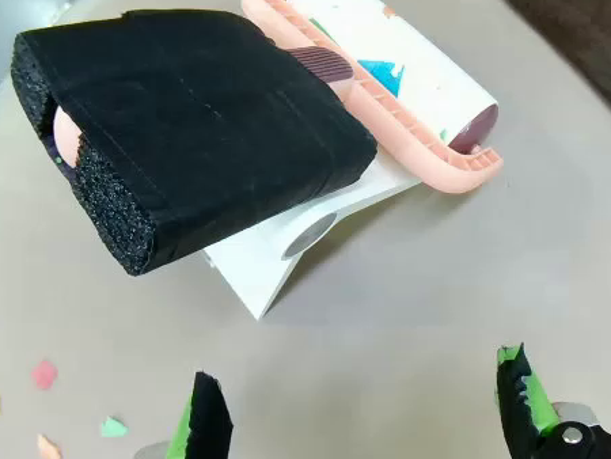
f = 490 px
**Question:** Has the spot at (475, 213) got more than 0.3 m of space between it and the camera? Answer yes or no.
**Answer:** No

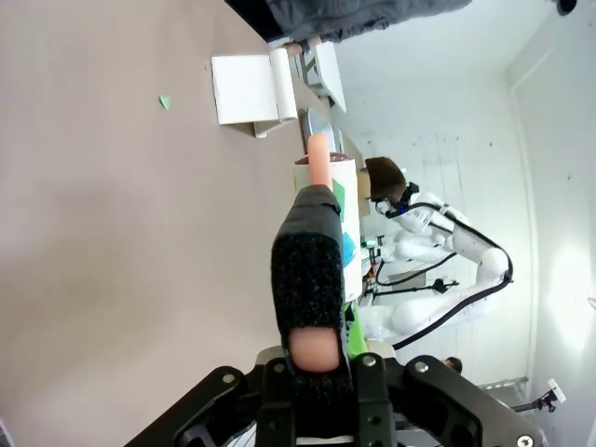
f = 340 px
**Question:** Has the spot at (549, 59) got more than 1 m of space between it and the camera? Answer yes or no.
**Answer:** Yes

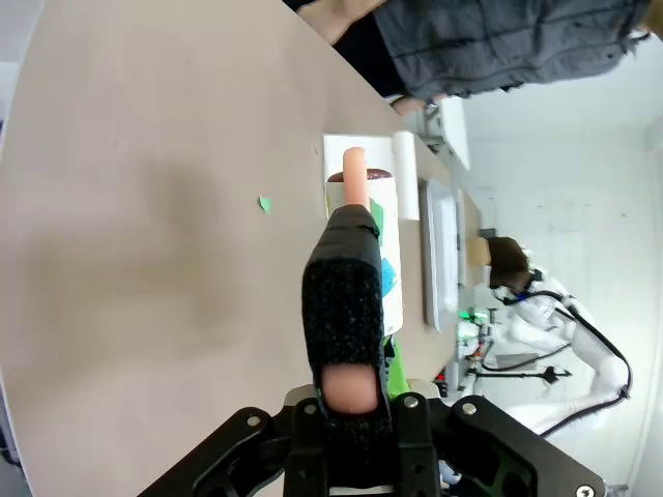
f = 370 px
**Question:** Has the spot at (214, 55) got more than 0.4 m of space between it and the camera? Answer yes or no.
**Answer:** No

